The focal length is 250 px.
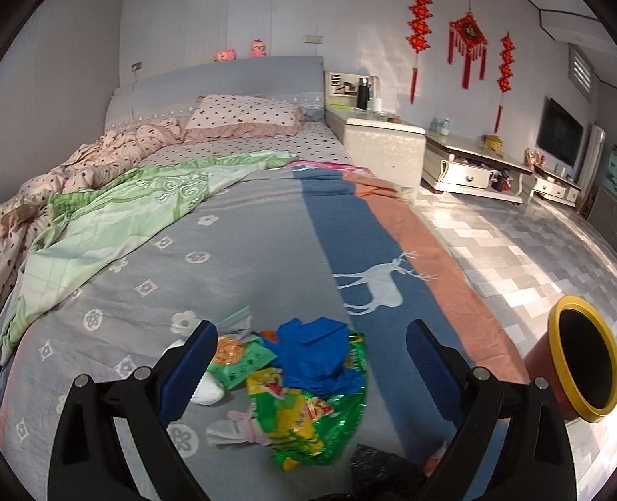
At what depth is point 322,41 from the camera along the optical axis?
1.578 metres

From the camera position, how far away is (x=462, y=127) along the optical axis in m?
2.085

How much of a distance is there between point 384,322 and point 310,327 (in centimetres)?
11.9

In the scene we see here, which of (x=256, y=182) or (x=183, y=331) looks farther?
(x=256, y=182)

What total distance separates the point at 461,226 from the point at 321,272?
1552mm

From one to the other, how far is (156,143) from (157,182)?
3.028 feet

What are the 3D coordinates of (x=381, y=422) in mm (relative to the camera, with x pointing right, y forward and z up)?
(73, 195, -173)

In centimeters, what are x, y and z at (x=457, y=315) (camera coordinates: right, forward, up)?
(21.3, 29.7, -9.3)

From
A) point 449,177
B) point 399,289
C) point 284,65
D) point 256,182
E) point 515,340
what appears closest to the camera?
point 399,289

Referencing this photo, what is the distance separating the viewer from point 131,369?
0.759 ft

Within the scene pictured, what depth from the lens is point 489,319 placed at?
0.294 m

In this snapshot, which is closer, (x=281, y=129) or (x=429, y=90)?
(x=281, y=129)

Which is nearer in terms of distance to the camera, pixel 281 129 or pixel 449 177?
pixel 281 129

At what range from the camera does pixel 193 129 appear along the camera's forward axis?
131.2cm

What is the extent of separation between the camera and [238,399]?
224 millimetres

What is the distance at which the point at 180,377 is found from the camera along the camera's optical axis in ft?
0.227

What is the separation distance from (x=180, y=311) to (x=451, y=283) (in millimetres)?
423

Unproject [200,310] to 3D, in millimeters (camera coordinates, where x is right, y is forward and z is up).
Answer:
(-154, 321, -85)

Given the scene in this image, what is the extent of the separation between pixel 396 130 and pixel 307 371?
125.1cm

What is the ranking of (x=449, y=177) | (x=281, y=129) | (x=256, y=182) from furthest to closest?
(x=449, y=177) → (x=281, y=129) → (x=256, y=182)

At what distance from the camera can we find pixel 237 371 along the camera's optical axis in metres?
0.230

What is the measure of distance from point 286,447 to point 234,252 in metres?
0.337

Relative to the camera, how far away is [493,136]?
2.028 metres
